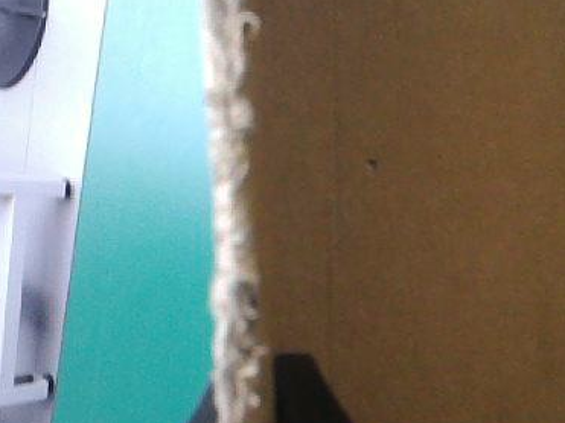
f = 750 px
**Question:** How far back from the lens is the spot at (63, 228)? I need it in m. No need to be exact.
**Answer:** approximately 2.6 meters

**Question:** How far back from the lens is the spot at (288, 358)? I need it in m. No need to be exact.
**Answer:** approximately 0.1 meters

**Question:** How far back from the lens is the spot at (49, 250)? I need it in m. No need to be exact.
**Answer:** approximately 2.6 meters

